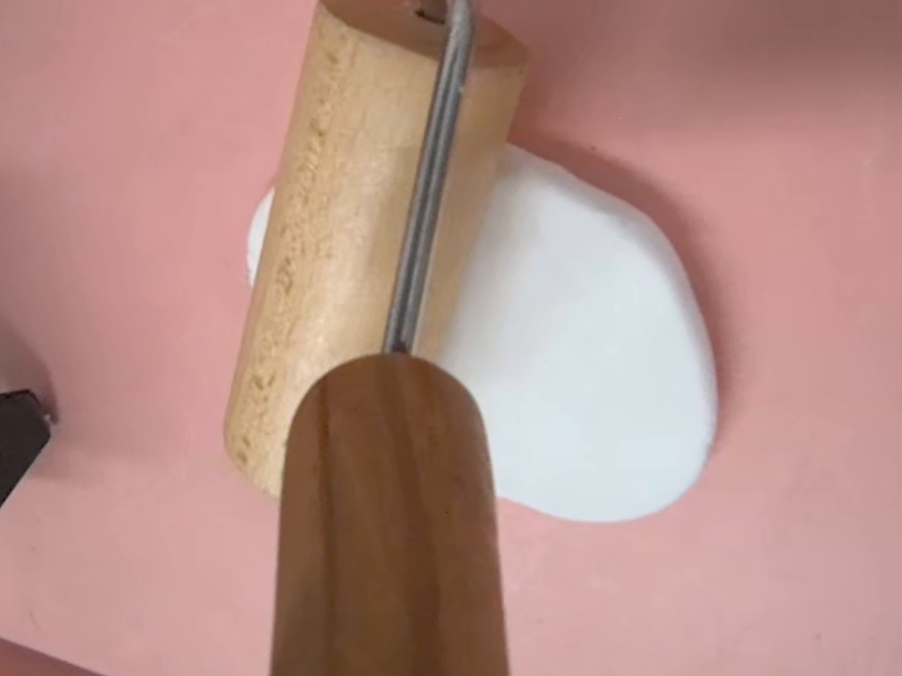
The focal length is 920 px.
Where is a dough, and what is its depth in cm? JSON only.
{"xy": [575, 345], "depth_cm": 18.7}
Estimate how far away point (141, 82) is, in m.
0.25
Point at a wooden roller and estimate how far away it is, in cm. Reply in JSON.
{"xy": [375, 48], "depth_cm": 15.1}
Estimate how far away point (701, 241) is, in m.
0.18
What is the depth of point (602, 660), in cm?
20.2
